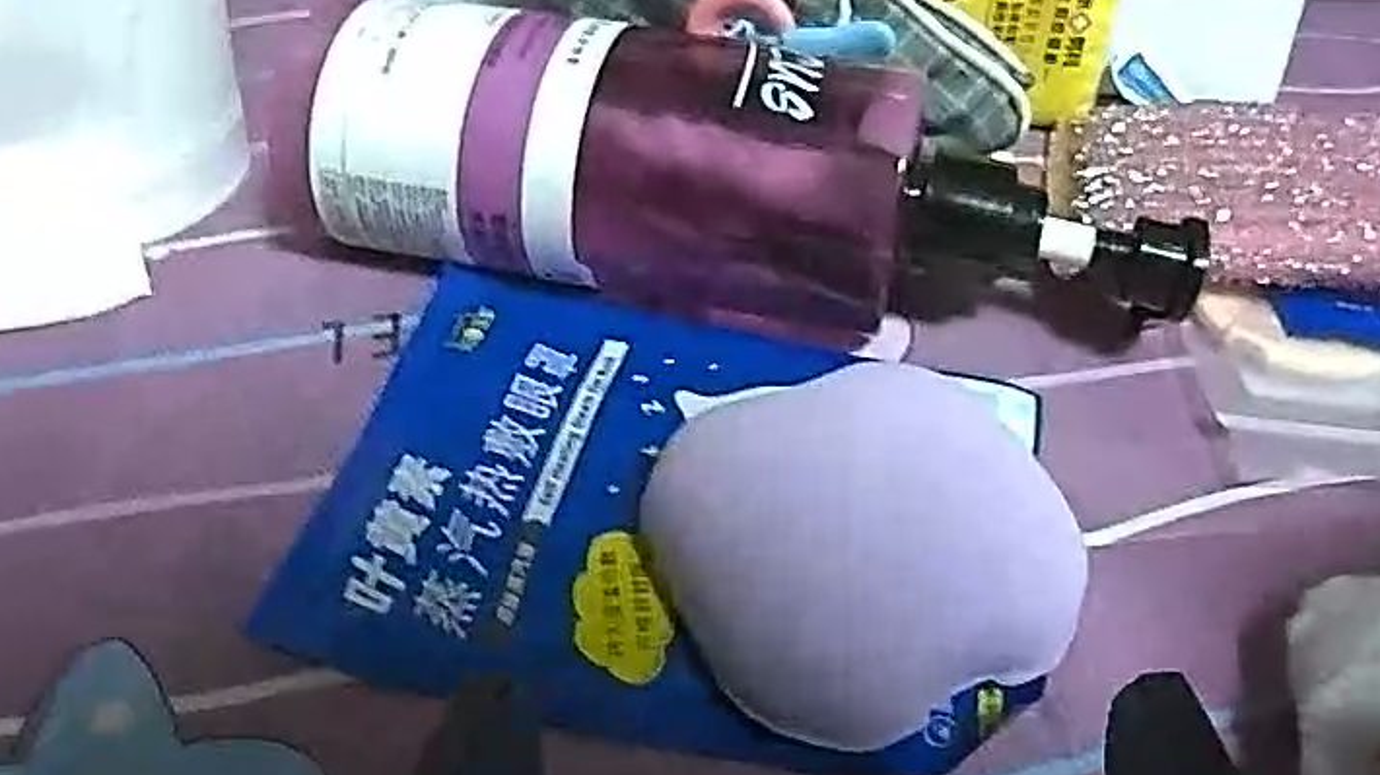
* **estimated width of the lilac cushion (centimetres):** 7
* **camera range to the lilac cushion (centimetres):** 17
